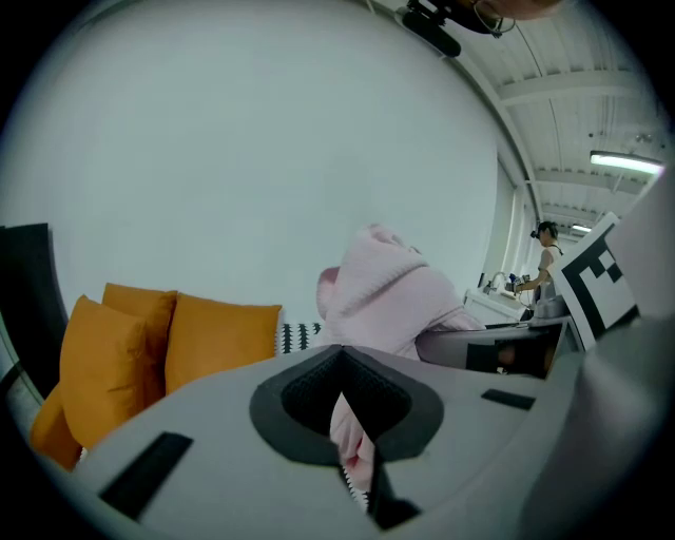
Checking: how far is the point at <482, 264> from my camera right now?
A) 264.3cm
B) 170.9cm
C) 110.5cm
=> C) 110.5cm
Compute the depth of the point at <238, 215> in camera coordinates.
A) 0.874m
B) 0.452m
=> B) 0.452m
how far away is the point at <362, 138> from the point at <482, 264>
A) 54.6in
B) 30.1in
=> A) 54.6in
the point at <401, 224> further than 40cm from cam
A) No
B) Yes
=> B) Yes
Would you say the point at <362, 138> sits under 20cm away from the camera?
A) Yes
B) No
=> B) No
